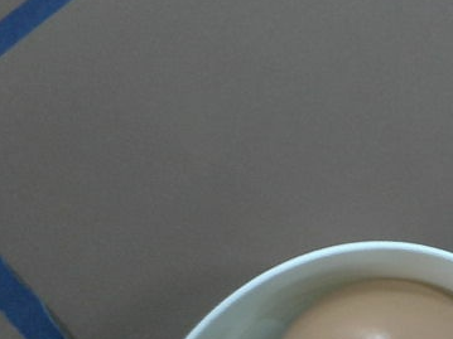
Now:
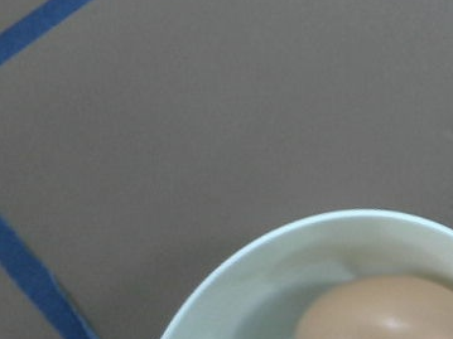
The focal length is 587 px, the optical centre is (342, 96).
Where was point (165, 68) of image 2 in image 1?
[161, 67]
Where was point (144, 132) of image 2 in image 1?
[141, 139]
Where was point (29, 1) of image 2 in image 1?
[7, 0]
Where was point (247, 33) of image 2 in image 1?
[250, 24]
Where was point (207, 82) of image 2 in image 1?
[208, 80]
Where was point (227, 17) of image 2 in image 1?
[227, 7]
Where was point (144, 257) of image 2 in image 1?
[148, 278]
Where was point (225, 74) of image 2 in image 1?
[227, 71]
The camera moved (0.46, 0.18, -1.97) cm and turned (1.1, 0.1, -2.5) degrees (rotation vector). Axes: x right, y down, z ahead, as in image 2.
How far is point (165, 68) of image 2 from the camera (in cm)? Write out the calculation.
Same point in image 1: (161, 67)
Lens distortion: small
Corrected for the turn = (161, 67) rotated by (-1.1, -0.1, 2.5) degrees = (161, 70)
Parallax in x = 161 - 165 = -4 px, too small to triangulate
Estimated depth ≈ 20.9 cm
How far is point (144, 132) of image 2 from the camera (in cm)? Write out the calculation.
Same point in image 1: (141, 139)
Lens distortion: small
Corrected for the turn = (141, 139) rotated by (-1.1, -0.1, 2.5) degrees = (138, 142)
Parallax in y = 142 - 132 = 10 px
Pixels from centre = 142 - 96 = 46 px
Depth = (focal length * move down - pixels from centre * move ahead) / parallax = (587 * 0.18 - 46 * (-1.97)) / 10 = (105.66 - (-90.62)) / 10 = 196.28 / 10 = 19.6 cm
